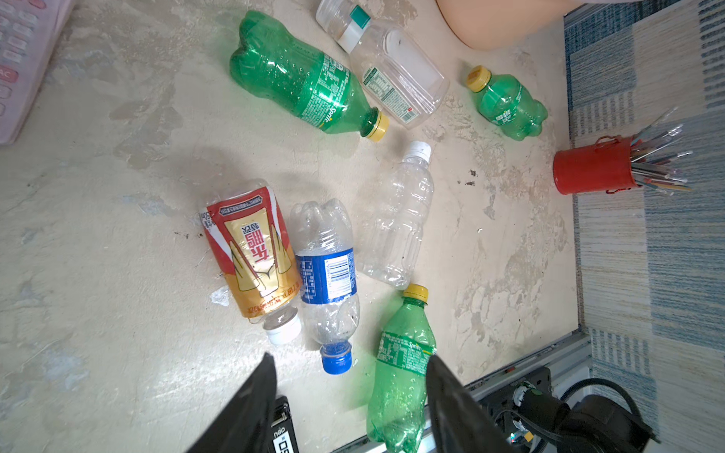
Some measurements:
- Does pixel (260, 85) lie farther from the camera than pixel (494, 286)?
- no
- Pixel (634, 92) or pixel (499, 155), farther from camera? Reply in plain English.
- As for pixel (634, 92) and pixel (499, 155), the farther away is pixel (634, 92).
- Identify whichever of the red pencil cup located at (591, 169) and pixel (276, 120) lies farther from the camera. Reply in plain English.
- When the red pencil cup located at (591, 169) and pixel (276, 120) are compared by camera distance, the farther is the red pencil cup located at (591, 169).
- Identify the one closer to the camera: pixel (407, 249) or pixel (520, 214). Reply in plain English.
- Of pixel (407, 249) and pixel (520, 214), the lower depth value goes to pixel (407, 249).
- Measure how far pixel (494, 286) and the red pencil cup located at (591, 169) are from each other. Roughly is fine. Reply in plain English.
- The 3D distance between pixel (494, 286) and the red pencil cup located at (591, 169) comes to 30cm.
- How far are pixel (499, 155) and pixel (407, 249) from each other? Roughly is fine. Reply in plain English.
- The segment joining pixel (499, 155) and pixel (407, 249) has a length of 31cm.
- What is the true 3D distance from pixel (260, 85) to pixel (276, 120)? Roughly is fine. Reply in plain English.
- Pixel (260, 85) and pixel (276, 120) are 4cm apart.
